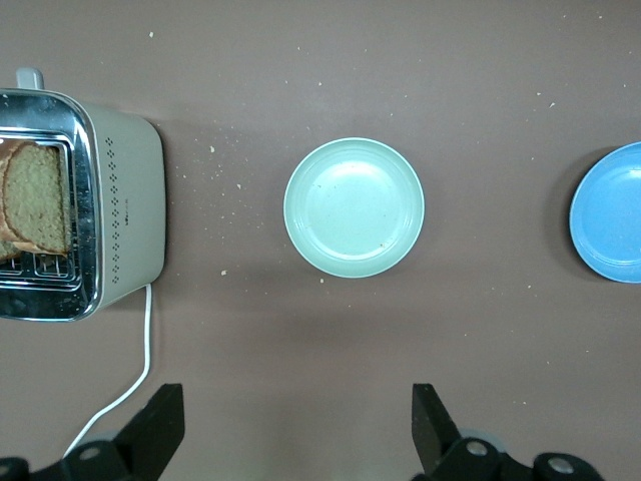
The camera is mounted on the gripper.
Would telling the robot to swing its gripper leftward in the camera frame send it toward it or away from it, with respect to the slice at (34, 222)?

Toward it

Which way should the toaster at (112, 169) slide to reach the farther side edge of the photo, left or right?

Right

